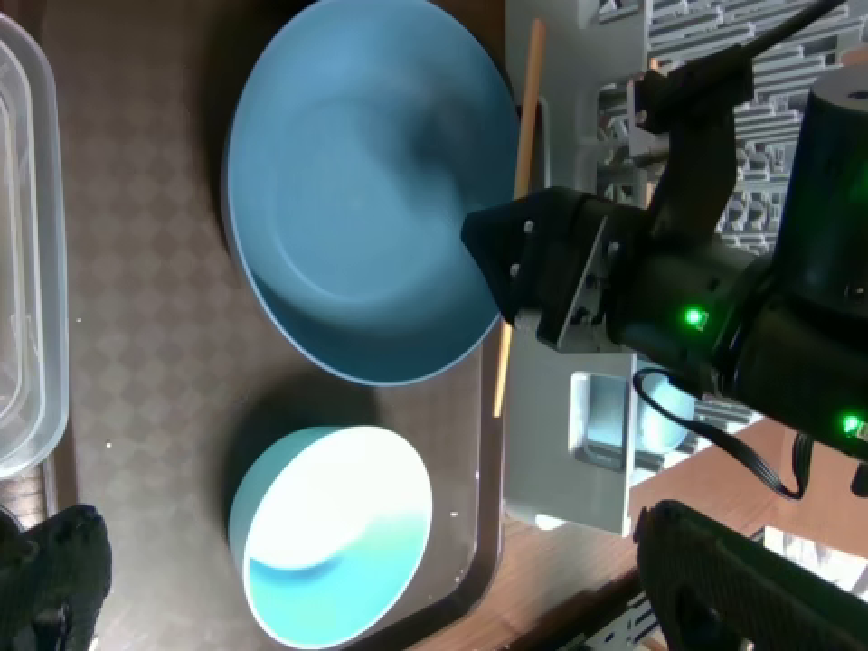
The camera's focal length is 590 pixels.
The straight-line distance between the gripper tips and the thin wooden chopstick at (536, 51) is 0.33 m.
